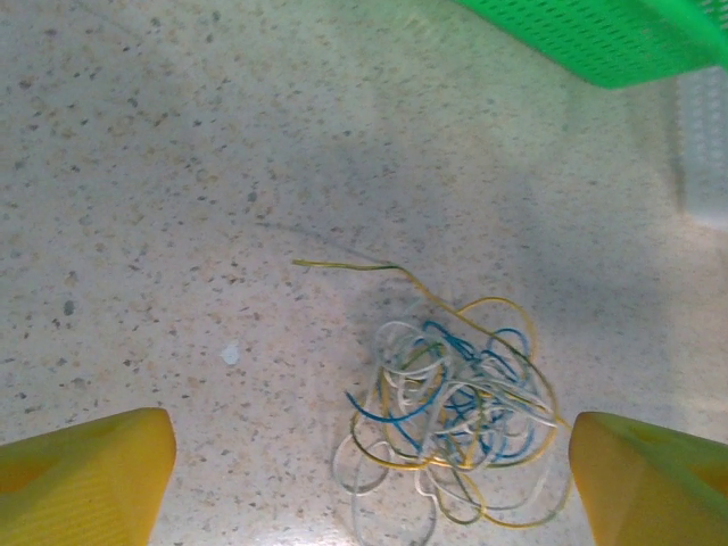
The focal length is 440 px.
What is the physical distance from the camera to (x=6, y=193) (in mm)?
158

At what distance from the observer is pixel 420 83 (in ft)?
0.836

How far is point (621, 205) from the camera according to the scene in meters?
0.341

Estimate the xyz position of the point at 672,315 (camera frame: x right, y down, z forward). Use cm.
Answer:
(25.7, 3.6, 36.4)

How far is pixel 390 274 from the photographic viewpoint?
0.235 m

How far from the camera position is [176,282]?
0.184 metres

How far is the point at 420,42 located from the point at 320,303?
6.48 inches

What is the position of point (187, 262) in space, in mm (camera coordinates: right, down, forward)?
(-75, -4, 186)

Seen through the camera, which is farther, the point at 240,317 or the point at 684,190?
the point at 684,190

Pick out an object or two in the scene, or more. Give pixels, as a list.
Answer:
- cables (455, 411)

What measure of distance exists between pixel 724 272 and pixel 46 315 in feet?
1.715

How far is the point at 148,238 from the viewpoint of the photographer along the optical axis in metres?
0.180

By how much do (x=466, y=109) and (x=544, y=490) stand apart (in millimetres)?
242

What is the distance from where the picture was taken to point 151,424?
8.6 centimetres

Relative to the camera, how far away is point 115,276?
17.3 centimetres

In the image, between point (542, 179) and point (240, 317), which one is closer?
point (240, 317)

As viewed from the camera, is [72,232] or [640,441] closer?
[640,441]

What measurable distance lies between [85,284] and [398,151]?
6.41 inches
